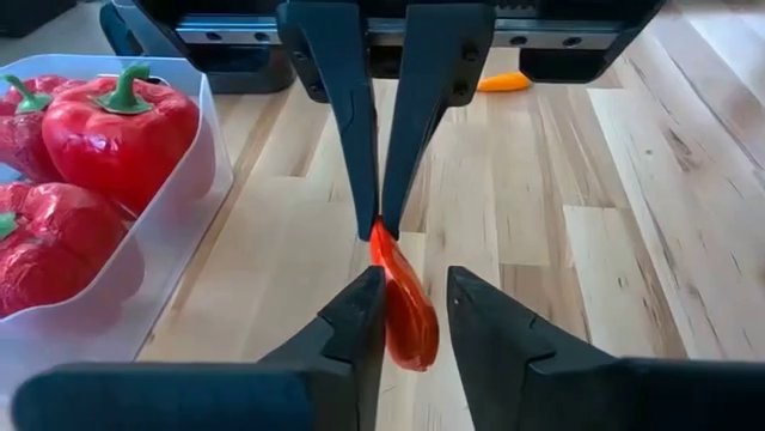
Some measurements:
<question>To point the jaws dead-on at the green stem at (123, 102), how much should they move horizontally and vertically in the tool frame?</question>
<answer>6.0in to the left / 1.7in up</answer>
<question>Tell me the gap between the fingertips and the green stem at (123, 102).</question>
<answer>7.8in</answer>
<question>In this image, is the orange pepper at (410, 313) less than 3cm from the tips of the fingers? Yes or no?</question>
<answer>yes</answer>
